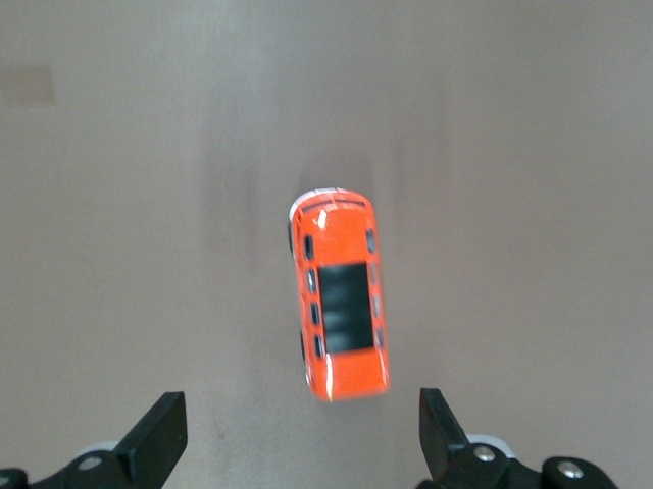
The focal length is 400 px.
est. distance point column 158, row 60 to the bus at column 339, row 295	18.8 cm
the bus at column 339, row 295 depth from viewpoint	20.8 cm
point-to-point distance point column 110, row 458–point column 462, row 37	30.2 cm
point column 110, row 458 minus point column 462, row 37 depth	-16.5 cm
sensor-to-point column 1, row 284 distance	24.3 cm
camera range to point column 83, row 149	24.6 cm
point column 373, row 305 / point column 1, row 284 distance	23.0 cm
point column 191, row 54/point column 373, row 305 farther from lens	point column 191, row 54
